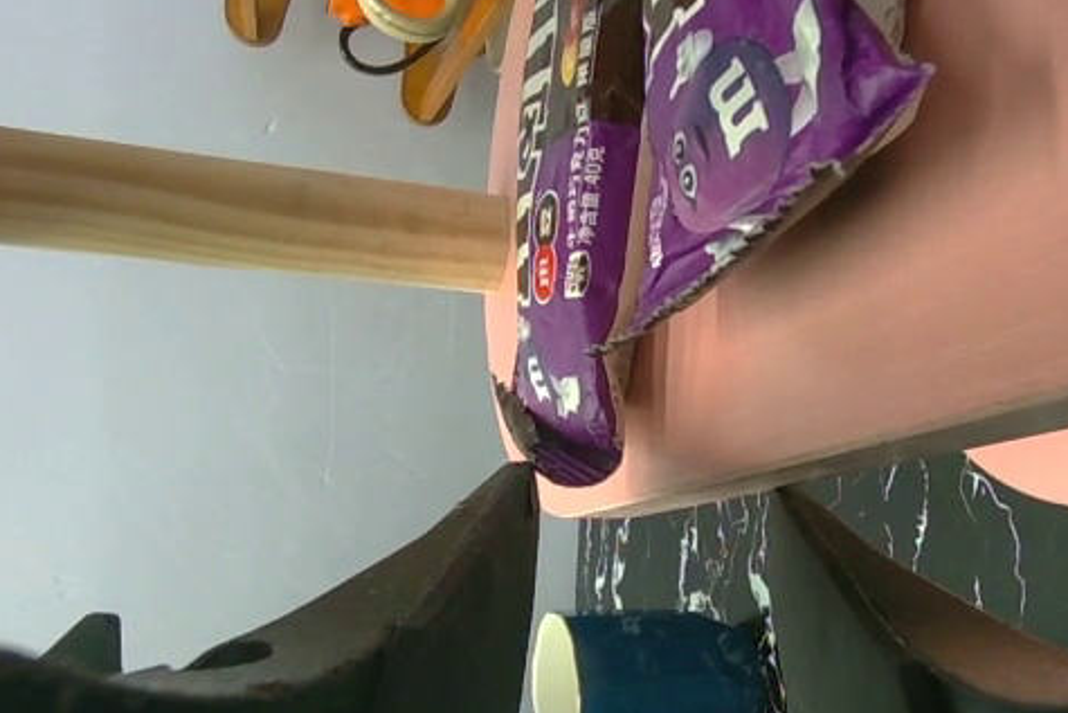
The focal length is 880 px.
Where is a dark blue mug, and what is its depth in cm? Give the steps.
Pixel: (646, 687)
Edges: (536, 709), (763, 702)
Size in pixels = √((763 - 536)² + (709 - 702)²) = 227 px
Physical size ≈ 12.5 cm
Depth = focal length · physical size / size in pixels = 880 · 12.5 / 227 = 48.5 cm
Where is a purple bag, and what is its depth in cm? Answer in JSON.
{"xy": [774, 84], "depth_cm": 9.3}
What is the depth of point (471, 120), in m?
0.77
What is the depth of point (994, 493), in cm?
33.5
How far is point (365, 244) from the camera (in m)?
0.24
